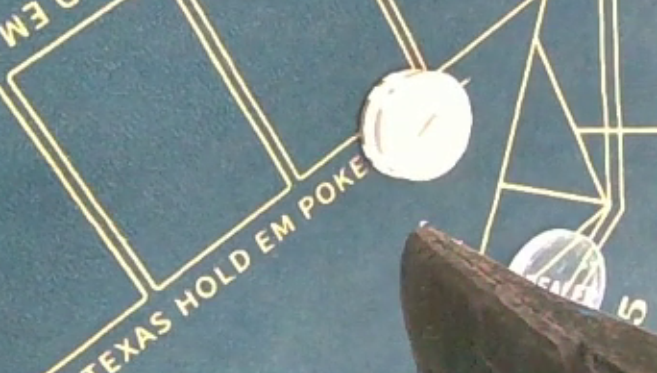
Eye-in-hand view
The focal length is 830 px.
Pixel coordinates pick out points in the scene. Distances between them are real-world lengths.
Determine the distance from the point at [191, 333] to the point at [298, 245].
1.9 inches
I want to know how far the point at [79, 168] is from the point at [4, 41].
1.8 inches
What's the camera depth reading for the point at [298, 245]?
11.9 inches
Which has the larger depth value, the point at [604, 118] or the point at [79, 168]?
the point at [604, 118]
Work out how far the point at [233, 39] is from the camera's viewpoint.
10.7 inches
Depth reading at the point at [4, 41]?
9.2 inches
